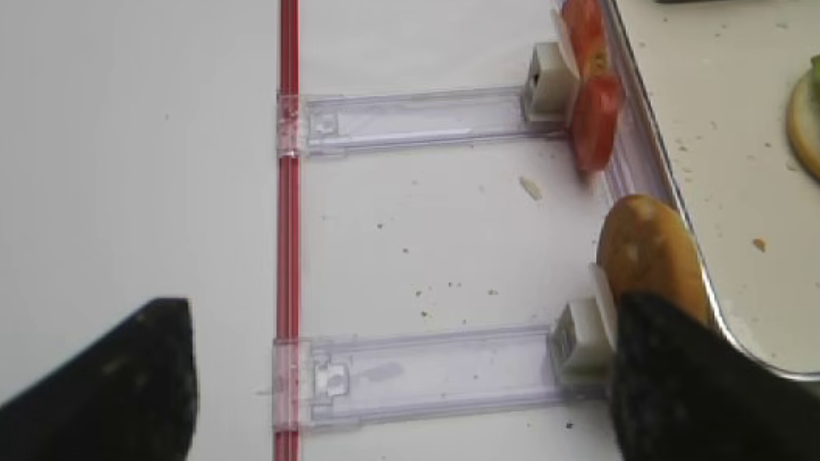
**Question:** Robot self-check: advance 56 centimetres in gripper direction; still short of the tomato slice located at (601, 95)?
**Answer:** No

**Question:** My fingers vs the tomato slice located at (601, 95): how far apart, left to right (cm)? Roughly is fine. Number only. Use signs: + is right.
**Answer:** +9

